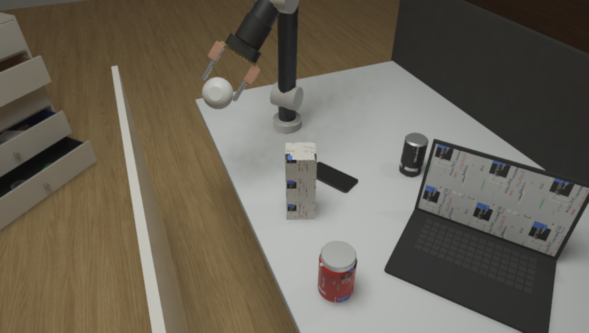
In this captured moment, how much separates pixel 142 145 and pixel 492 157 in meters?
2.02

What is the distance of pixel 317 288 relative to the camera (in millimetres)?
926

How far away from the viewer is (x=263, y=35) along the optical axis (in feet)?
3.16

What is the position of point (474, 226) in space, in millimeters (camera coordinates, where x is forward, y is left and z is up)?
(1046, -454, -152)

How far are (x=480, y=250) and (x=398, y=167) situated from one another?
362mm

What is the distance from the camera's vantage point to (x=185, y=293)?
165.4 cm

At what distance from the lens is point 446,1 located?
1.47 m

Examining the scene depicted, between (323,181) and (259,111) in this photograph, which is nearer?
(323,181)

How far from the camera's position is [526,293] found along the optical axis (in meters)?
0.91

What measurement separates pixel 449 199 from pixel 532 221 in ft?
0.61

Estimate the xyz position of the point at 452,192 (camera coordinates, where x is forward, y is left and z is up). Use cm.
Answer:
(103.7, -39.6, -6.5)

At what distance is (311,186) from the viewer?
102.7 cm

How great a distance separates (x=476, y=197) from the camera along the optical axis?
1011 millimetres

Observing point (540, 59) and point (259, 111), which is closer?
point (540, 59)

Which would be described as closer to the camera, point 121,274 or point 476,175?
point 476,175

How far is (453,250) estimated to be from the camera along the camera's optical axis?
100.2cm

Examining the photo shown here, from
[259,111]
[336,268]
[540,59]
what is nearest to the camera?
[336,268]

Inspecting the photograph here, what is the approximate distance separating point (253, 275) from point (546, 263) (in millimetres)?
1091

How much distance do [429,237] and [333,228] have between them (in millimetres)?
241

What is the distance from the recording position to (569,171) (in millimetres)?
1184

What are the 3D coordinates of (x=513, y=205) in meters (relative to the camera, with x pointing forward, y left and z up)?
(0.973, -0.515, -0.092)

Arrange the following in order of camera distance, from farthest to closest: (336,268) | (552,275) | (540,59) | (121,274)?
(121,274) → (540,59) → (552,275) → (336,268)

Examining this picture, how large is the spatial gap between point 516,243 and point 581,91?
0.45m
